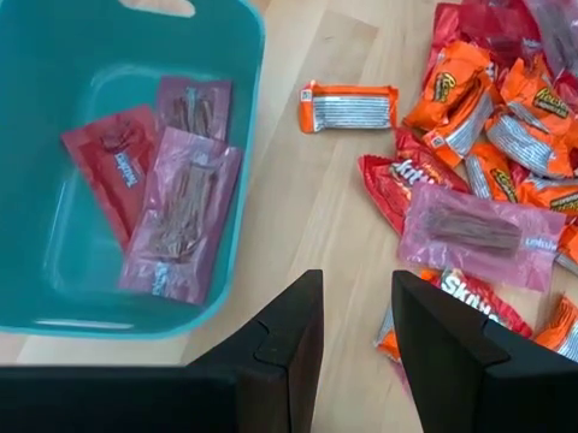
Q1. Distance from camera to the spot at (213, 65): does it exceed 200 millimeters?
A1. yes

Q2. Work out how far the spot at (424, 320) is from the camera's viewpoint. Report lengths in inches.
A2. 3.1 inches

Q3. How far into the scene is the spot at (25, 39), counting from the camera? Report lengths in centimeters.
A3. 24.4 centimeters

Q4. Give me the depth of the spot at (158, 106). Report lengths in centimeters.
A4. 29.4 centimeters

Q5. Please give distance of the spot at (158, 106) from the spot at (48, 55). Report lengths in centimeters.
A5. 6.9 centimeters

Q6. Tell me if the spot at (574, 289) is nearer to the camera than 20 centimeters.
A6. no

